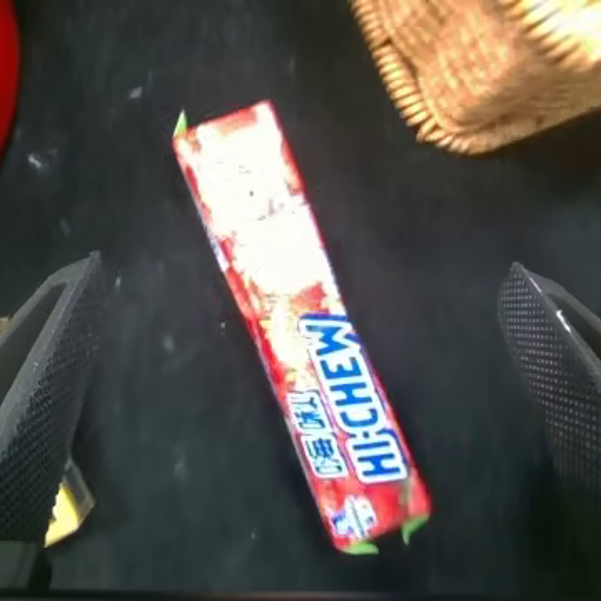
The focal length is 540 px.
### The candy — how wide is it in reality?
Around 0.025m.

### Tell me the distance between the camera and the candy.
Around 0.143m.

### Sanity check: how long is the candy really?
Around 0.121m.

